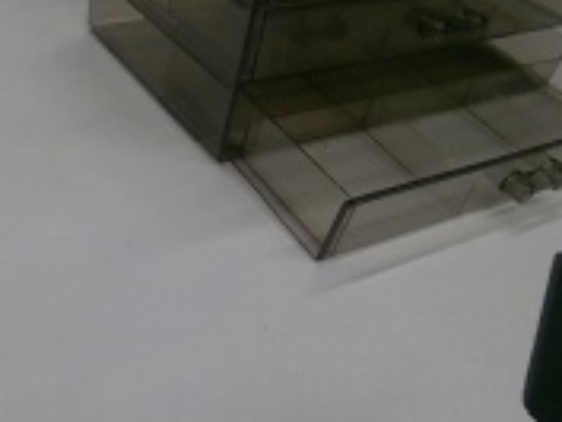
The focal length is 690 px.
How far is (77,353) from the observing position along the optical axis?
207 millimetres

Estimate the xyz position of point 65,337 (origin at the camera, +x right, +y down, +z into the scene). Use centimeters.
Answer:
(-6.9, 4.1, 21.1)

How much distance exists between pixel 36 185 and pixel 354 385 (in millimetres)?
141

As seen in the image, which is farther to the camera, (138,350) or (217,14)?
(217,14)

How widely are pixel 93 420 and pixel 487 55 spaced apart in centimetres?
32.9

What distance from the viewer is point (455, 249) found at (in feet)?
0.984

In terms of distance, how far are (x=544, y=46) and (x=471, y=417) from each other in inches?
10.85

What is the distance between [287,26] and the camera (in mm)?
290

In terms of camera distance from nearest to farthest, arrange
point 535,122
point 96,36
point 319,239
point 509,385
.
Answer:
point 509,385
point 319,239
point 96,36
point 535,122

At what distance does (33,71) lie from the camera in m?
0.325

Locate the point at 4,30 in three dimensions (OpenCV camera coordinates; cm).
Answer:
(-14.4, -9.5, 34.9)

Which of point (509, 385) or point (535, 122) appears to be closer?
point (509, 385)

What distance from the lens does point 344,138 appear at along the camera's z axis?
342 millimetres

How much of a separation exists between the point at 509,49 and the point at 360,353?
26.4 cm

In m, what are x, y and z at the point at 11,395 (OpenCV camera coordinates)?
(-0.079, 0.054, 0.189)

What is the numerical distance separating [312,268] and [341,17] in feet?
0.362

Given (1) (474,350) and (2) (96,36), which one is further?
(2) (96,36)

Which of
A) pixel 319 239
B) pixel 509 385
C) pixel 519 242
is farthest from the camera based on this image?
pixel 519 242

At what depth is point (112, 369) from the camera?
20.6cm

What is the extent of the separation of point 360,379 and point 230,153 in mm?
122

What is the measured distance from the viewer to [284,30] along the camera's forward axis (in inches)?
11.44

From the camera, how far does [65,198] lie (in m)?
0.261

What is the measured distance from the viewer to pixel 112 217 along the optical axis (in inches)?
10.21
